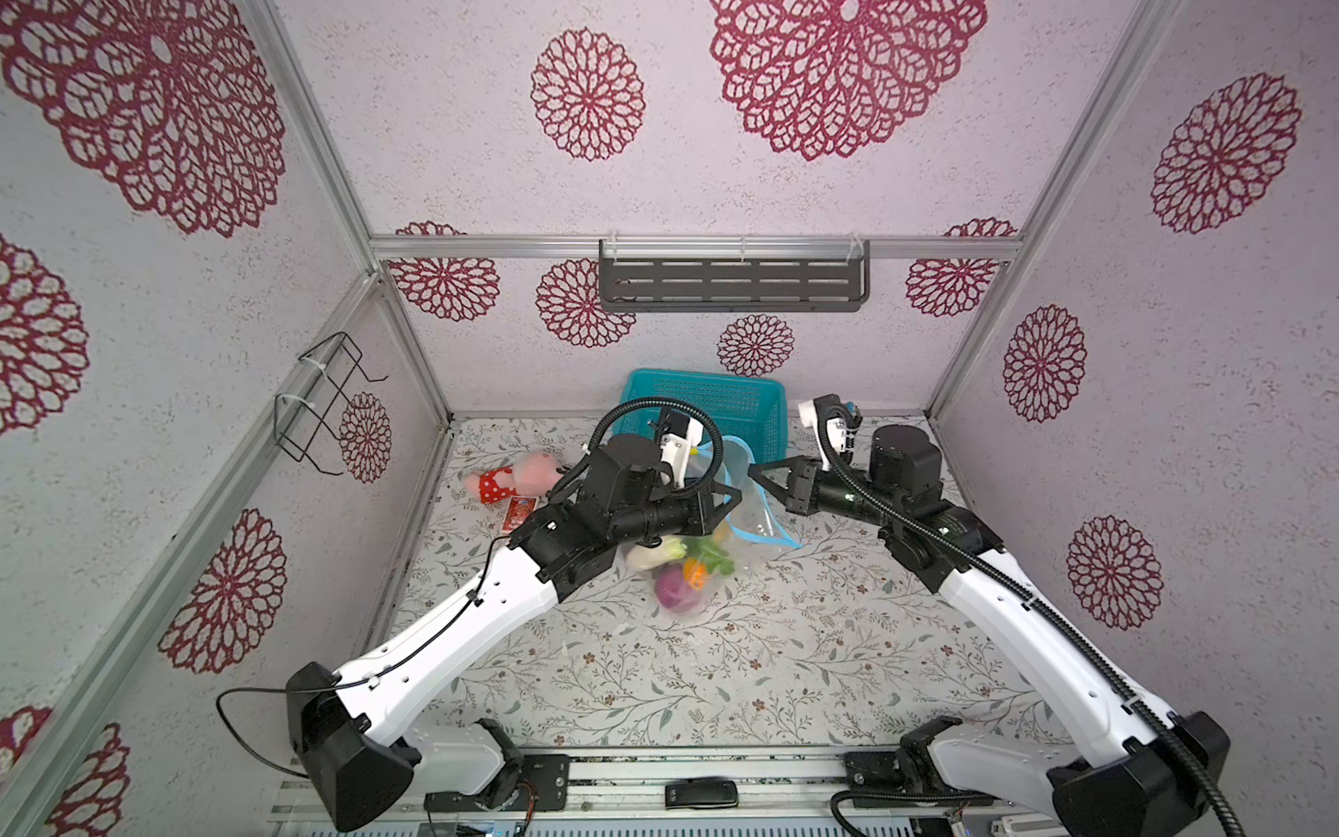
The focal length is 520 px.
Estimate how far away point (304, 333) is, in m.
0.805
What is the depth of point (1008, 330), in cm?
103.4
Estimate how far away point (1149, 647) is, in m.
0.737
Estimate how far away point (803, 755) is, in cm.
78.6
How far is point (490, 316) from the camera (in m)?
1.069
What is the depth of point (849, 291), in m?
0.955
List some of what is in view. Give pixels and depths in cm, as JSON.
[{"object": "small black device on rail", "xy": [683, 792], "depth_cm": 72.3}]
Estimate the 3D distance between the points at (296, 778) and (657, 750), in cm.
48.3
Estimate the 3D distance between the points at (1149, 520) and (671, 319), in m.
0.856
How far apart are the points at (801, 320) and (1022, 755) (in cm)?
83.3
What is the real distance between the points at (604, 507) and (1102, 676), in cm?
44.5
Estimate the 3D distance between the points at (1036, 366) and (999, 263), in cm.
21.1
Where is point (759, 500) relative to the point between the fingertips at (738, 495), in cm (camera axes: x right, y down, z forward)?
3.1, 0.8, 2.2
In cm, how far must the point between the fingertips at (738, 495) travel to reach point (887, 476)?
18.6
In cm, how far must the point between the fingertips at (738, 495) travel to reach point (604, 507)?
22.3
